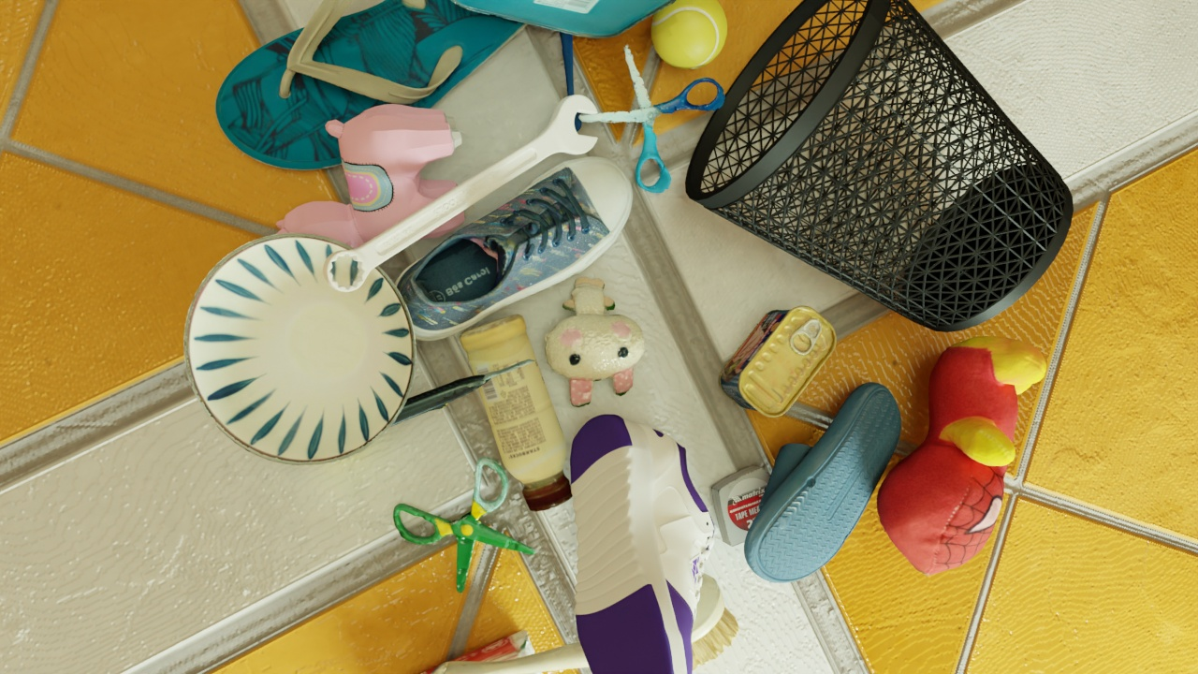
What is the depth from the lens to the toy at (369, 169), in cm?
68.4
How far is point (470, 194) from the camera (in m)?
0.664
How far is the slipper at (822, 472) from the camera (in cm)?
76.8
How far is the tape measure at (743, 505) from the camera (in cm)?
77.7
